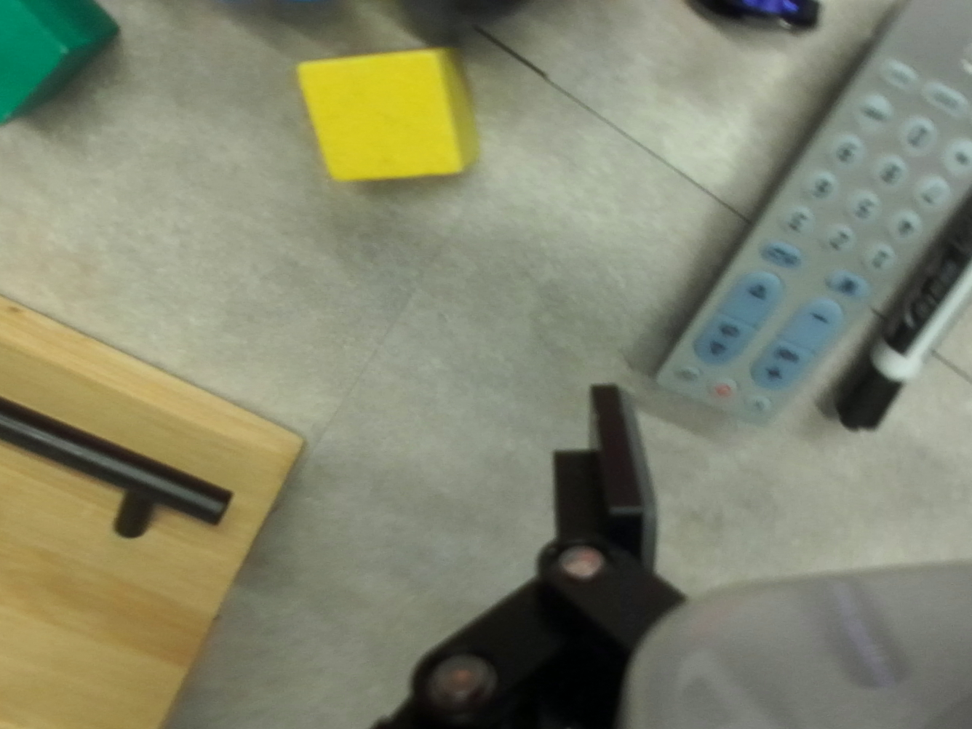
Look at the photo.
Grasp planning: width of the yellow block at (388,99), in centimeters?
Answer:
4.5 centimeters
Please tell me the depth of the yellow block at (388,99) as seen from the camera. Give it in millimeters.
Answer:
216 millimeters
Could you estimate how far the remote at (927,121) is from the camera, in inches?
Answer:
8.3 inches
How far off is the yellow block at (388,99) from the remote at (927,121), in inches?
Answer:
5.8 inches
